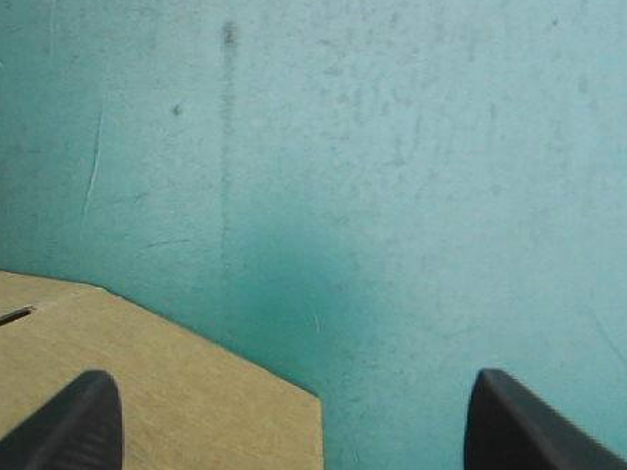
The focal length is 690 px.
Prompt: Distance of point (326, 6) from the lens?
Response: 285 mm

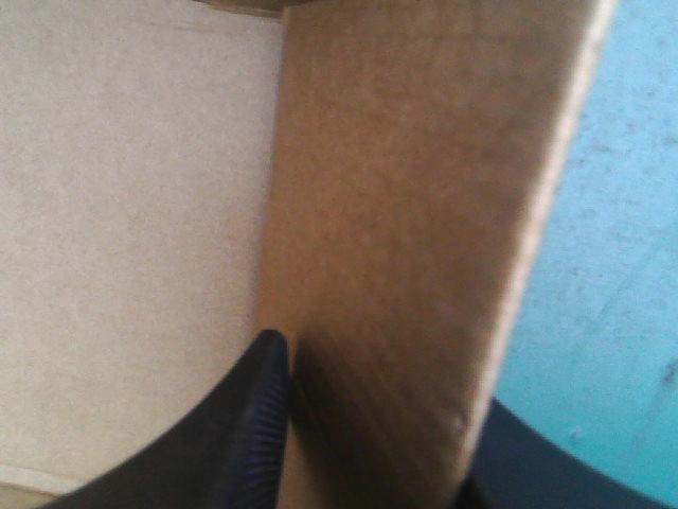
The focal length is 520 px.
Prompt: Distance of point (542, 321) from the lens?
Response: 173 mm

